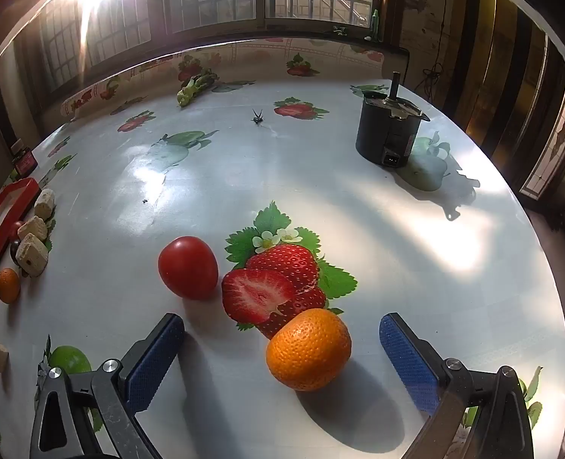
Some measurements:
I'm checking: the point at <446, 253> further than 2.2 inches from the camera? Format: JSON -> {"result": true}
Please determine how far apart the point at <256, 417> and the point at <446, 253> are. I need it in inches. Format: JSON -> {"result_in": 6.2}
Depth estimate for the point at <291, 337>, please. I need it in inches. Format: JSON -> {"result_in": 3.0}
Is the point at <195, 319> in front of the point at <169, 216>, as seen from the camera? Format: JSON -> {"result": true}
